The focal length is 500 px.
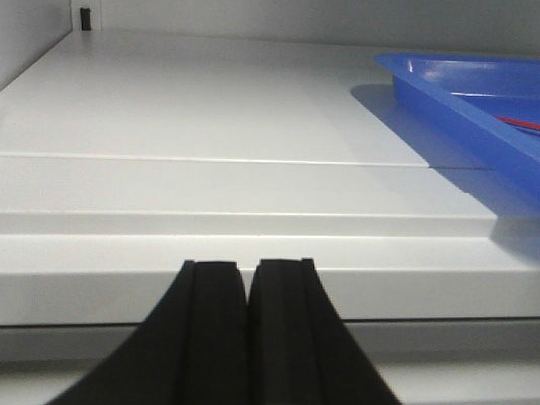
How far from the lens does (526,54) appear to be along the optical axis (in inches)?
24.32

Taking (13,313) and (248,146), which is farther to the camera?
(248,146)

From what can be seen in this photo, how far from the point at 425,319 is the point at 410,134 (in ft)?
0.464

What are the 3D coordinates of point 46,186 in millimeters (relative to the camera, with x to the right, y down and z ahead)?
(-98, -7, 216)

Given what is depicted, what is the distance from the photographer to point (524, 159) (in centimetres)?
22.8

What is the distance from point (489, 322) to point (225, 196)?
0.398 feet

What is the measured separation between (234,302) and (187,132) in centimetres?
20.6

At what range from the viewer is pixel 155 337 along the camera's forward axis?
3.36 inches

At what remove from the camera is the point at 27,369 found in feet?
0.654

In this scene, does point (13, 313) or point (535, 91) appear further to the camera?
point (535, 91)

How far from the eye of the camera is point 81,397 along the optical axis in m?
0.071

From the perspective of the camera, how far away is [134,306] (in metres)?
0.187

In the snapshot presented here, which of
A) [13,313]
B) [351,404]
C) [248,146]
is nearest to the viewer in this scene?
[351,404]

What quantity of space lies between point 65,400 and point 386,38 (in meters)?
0.594

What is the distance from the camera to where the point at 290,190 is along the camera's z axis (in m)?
0.235

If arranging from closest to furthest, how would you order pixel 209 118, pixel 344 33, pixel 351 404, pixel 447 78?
1. pixel 351 404
2. pixel 209 118
3. pixel 447 78
4. pixel 344 33

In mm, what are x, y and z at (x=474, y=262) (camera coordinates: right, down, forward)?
(80, 23, 205)

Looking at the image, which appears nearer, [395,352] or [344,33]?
[395,352]

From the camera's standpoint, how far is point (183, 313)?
0.303 feet

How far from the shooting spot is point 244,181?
0.783 ft

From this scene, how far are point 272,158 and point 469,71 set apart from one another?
21.7 cm

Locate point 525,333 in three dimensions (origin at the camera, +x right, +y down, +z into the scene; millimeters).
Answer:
(106, 54, 221)

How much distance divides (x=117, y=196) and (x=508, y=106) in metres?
0.308
